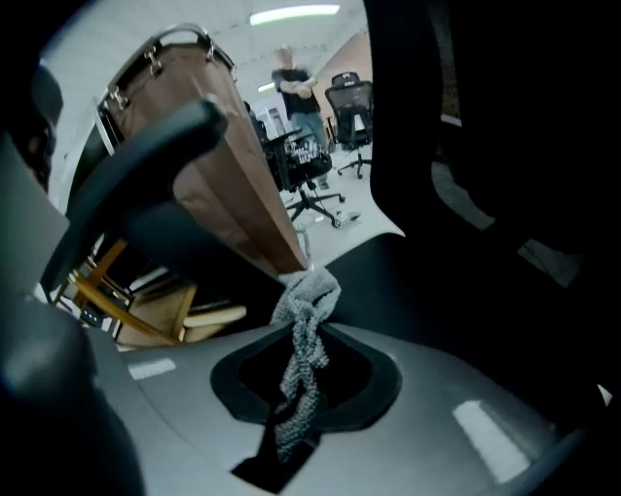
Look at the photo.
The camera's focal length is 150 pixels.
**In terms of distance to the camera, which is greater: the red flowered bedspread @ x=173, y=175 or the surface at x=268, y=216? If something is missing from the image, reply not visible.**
not visible

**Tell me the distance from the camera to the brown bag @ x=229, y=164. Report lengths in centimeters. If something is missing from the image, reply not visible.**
33.1 centimetres

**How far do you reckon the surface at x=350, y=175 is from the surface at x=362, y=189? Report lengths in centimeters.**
48.3 centimetres

